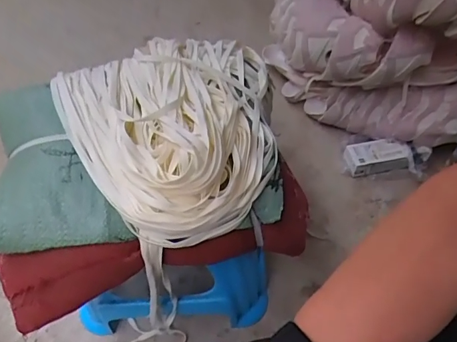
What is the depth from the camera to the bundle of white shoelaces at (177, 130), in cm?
51.3
